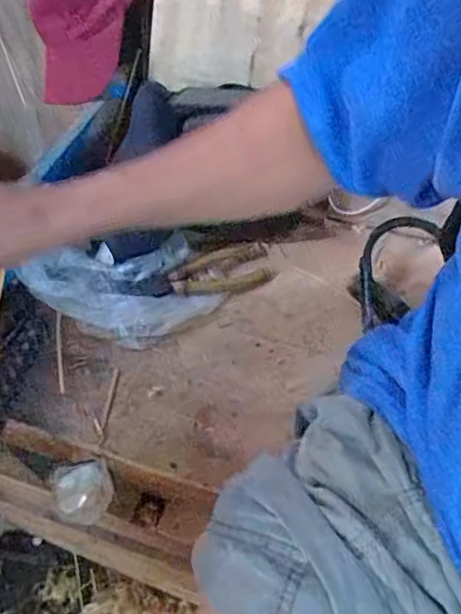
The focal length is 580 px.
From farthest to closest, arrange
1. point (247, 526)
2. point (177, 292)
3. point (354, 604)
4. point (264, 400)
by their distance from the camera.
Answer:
point (177, 292) → point (264, 400) → point (247, 526) → point (354, 604)

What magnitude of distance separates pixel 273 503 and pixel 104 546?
1.053 feet

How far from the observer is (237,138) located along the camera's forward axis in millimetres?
389

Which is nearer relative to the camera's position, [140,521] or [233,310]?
[140,521]

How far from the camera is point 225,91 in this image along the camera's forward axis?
2.276ft

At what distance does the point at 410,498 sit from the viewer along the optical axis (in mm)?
355

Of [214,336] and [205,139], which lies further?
[214,336]

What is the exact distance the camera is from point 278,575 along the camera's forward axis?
13.83 inches

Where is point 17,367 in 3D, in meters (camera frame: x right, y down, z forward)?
(-0.201, 0.057, 0.544)

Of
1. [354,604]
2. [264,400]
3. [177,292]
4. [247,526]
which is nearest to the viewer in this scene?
[354,604]

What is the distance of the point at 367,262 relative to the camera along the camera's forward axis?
0.617m

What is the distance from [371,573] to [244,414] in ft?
0.696

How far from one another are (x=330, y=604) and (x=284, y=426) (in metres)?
0.206

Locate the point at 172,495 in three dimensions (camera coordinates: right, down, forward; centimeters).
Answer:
(-5.2, 16.9, 52.3)

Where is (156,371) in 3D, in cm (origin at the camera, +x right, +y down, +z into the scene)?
(-7.3, 6.3, 56.6)

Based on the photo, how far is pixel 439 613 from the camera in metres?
0.338

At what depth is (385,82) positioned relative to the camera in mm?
327

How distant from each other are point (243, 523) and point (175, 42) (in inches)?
21.66

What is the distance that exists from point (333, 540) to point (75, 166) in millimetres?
498

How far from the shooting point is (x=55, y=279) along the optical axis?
0.577m

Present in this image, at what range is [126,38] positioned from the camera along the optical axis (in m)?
0.727

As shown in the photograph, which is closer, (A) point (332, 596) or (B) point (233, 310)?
(A) point (332, 596)

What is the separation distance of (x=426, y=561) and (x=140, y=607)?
443 mm
